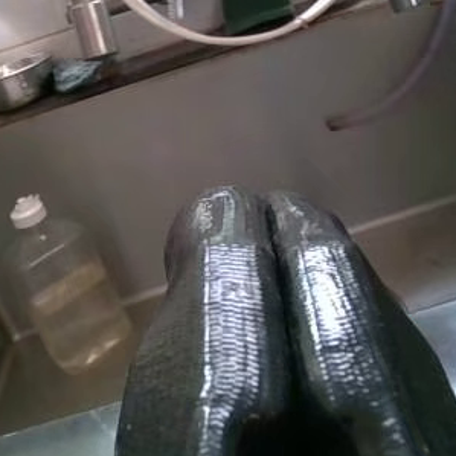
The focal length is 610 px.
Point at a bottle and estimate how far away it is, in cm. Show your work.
Position in the image: (60, 275)
Endpoints: (25, 297), (100, 260)
Size in pixels = √((100 − 25)² + (297 − 260)²) = 84 px
Physical size ≈ 7.4 cm
Distance = focal length × physical size / size in pixels = 610 × 7.4 / 84 = 53.7 cm
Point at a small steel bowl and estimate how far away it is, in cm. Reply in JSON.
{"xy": [16, 84], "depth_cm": 55.7}
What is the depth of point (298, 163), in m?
0.60
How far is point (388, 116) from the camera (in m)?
0.58
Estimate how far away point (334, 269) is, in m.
0.07
